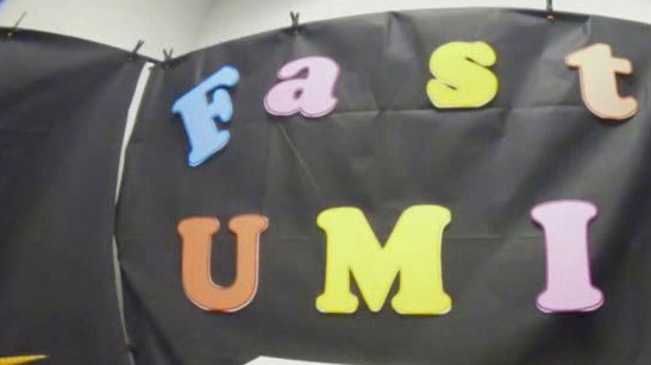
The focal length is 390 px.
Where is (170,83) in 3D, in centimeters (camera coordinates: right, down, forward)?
(-59.2, -43.3, 128.9)

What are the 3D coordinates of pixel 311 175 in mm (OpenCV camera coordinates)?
(-40, -23, 1055)

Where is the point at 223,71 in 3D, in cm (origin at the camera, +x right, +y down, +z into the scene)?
(-36.7, -43.0, 121.7)

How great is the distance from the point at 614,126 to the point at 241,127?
3.448 ft

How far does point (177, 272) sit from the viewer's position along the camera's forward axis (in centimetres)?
111.1

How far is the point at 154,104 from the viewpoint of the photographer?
1293 millimetres

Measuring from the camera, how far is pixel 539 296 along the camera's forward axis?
75.5 centimetres

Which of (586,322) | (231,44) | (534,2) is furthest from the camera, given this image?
(231,44)

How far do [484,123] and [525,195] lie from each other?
24.2 cm

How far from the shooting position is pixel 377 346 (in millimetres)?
892

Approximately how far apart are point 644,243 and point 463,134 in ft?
1.852

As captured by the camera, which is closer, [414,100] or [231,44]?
[414,100]

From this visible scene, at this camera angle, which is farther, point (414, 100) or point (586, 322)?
point (414, 100)

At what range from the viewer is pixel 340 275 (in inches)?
38.32

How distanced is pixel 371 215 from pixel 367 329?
338 mm

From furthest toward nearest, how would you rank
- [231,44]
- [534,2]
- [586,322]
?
1. [231,44]
2. [534,2]
3. [586,322]

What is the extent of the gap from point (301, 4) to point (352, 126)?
25.09 inches

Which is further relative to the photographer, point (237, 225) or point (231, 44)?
point (231, 44)

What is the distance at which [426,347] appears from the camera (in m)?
0.841

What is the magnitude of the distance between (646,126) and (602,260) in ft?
1.430

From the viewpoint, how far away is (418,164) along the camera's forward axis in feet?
3.175

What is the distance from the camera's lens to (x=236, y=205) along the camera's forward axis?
42.76 inches

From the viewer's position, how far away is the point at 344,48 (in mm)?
1115
